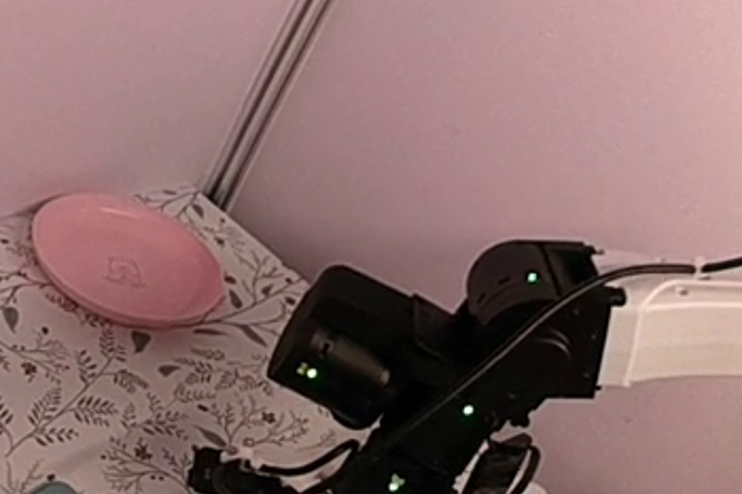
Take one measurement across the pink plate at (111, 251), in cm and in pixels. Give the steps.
True span ≈ 19.8 cm
Opposite edges: (35, 216), (215, 306)
Span in pixels = √((215 - 35)² + (306 - 216)²) = 201 px
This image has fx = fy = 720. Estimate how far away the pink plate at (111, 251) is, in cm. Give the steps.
Distance = focal length × true span / span in pixels = 720 × 19.8 / 201 = 70.9 cm
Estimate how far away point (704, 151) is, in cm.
61.9
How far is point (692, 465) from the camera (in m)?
0.704
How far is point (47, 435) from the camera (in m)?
0.505
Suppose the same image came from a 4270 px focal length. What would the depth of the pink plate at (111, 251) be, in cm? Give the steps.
Distance = focal length × true span / span in pixels = 4270 × 19.8 / 201 = 420.6 cm
